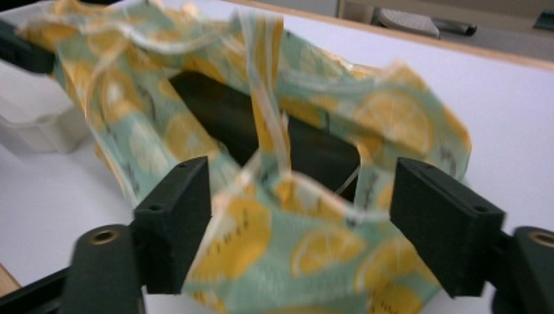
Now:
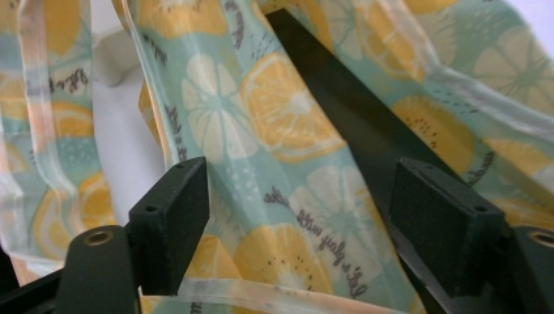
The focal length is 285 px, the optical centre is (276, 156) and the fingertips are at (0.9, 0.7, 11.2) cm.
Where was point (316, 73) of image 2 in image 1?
[221, 96]
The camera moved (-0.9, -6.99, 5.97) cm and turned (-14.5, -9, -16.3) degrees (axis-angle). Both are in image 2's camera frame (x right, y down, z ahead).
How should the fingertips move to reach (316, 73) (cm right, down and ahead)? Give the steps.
Match in image 1: (221, 96)
Lens distortion: small
Without the rotation = (221, 96) rotated by (14.5, 9, 16.3) degrees = (294, 9)
Parallax in y = 9 − 73 = -64 px
Pixels from centre = 9 − 156 = -147 px
Depth = (focal length × move down − pixels from centre × move ahead) ÷ parallax = (285 × (-6.99) − (-147) × 5.97) ÷ (-64) = (-1992.15 − (-877.59)) ÷ (-64) = -1114.56 ÷ (-64) = 17.4 cm
Right of the camera = (x − centre x) × depth ÷ focal length = (316 − 276) × 17.4 ÷ 285 = 2.4 cm
Down from the camera = (y − centre y) × depth ÷ focal length = (73 − 156) × 17.4 ÷ 285 = -5.1 cm
From the fingertips = (right, down, depth) − fingertips = (2.4, -5.1, 17.4) − (0.9, 0.7, 11.2) = (1.5, -5.8, 6.2) cm
Between the fingers? no
